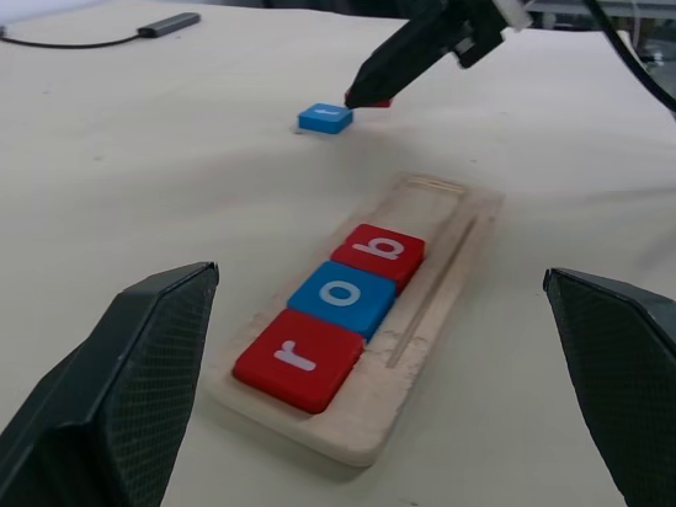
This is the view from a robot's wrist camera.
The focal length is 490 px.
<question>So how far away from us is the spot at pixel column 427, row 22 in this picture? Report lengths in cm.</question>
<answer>27.1 centimetres</answer>
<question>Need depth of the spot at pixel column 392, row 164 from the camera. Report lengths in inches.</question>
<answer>12.3 inches</answer>
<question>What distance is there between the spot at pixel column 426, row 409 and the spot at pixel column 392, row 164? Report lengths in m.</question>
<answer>0.190 metres</answer>
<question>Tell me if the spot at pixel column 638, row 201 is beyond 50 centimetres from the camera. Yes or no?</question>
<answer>no</answer>
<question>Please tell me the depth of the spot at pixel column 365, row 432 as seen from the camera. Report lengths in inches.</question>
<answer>5.9 inches</answer>
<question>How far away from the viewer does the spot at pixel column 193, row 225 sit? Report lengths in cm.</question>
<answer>25.0 centimetres</answer>
